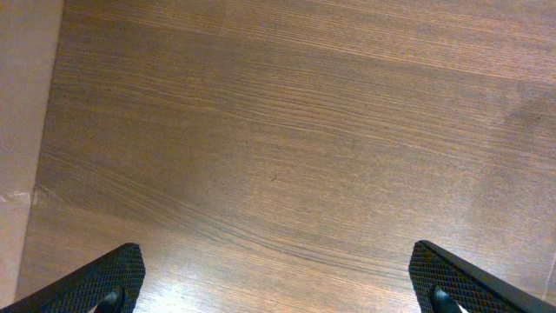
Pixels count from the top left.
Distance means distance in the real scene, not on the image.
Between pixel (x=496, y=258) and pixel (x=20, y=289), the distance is 660 millimeters.
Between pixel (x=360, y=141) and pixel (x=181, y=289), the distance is 314 millimeters.
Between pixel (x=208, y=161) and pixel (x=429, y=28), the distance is 330 millimeters.
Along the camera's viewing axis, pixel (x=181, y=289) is 386 millimeters out.
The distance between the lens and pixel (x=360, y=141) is 357 millimeters.
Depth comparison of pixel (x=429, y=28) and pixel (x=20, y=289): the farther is pixel (x=20, y=289).
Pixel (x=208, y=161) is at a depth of 384 millimeters.
